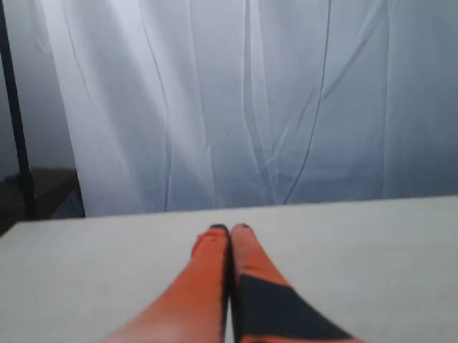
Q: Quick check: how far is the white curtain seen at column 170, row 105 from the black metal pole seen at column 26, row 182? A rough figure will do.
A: roughly 381 millimetres
